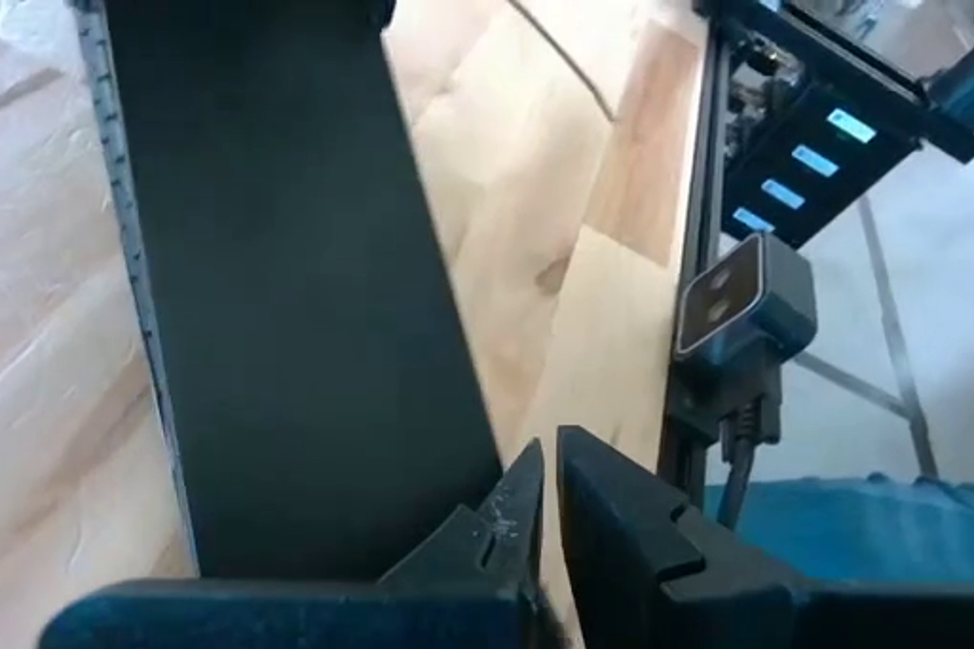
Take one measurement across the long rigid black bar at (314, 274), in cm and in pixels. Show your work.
True size ≈ 4.6 cm
Edges: (156, 309), (438, 247)
Apparent size = sqrt((438 - 156)^2 + (309 - 247)^2) = 289 px
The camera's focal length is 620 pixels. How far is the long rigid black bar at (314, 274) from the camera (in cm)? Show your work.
Distance from the camera = focal length * true size / apparent size = 620 * 4.6 / 289 = 9.9 cm
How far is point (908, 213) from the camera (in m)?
2.731
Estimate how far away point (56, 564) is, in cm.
13.6
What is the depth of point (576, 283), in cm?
25.8
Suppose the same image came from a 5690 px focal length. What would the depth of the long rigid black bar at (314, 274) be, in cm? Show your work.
Distance from the camera = focal length * true size / apparent size = 5690 * 4.6 / 289 = 90.6 cm
